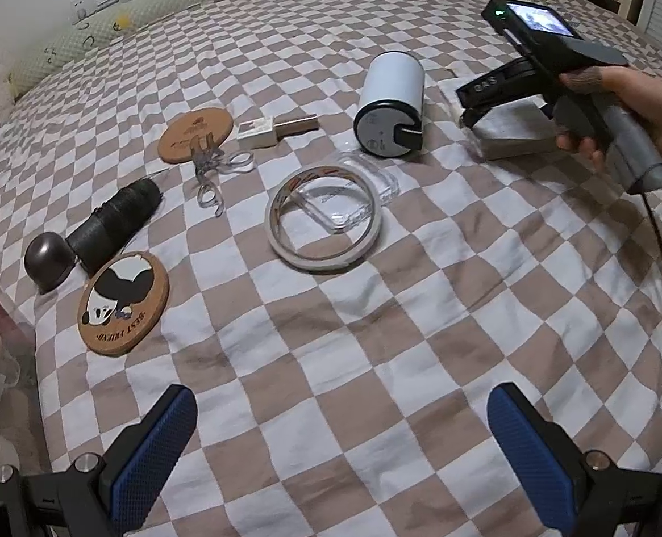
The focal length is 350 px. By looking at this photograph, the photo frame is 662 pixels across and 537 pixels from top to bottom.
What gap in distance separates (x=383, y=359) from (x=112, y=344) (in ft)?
0.663

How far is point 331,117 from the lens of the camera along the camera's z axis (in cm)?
35.5

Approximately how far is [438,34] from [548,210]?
16.73 inches

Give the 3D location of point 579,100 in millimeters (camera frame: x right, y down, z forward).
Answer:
(188, -133, 196)

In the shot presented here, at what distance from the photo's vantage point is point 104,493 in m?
0.056

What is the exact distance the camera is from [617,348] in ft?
0.604

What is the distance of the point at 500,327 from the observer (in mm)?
210

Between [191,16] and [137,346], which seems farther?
[191,16]

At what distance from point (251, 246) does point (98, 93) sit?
22.39 inches

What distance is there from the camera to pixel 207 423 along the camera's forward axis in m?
0.195

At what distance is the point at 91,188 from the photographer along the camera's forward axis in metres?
0.352

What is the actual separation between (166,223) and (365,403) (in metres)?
0.236

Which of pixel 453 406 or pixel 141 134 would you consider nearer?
pixel 453 406

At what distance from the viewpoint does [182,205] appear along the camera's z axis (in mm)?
310

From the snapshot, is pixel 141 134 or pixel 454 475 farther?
pixel 141 134

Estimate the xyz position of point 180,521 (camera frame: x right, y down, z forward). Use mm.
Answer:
(-93, 151, 156)

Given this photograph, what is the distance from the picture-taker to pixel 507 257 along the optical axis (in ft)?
0.785

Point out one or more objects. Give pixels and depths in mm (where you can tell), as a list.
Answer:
- clear case [355, 193]
- black tube [116, 227]: 281 mm
- panda coaster [123, 302]: 249 mm
- tape roll [324, 219]: 276 mm
